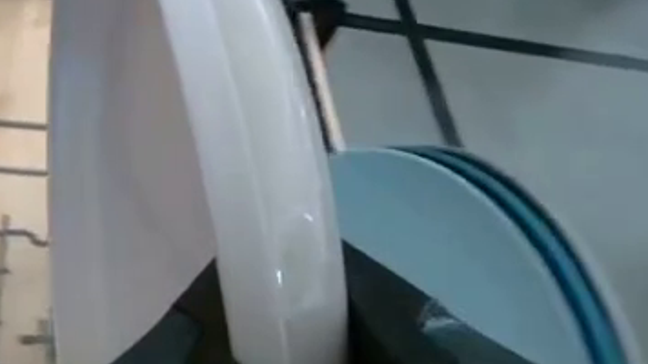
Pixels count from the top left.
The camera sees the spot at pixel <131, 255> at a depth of 0.19 meters.
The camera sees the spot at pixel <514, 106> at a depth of 2.02 meters.
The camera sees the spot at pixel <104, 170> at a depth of 0.20 meters.
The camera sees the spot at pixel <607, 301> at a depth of 0.23 meters.
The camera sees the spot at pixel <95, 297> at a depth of 0.20 meters.
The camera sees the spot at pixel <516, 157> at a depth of 1.91 meters.
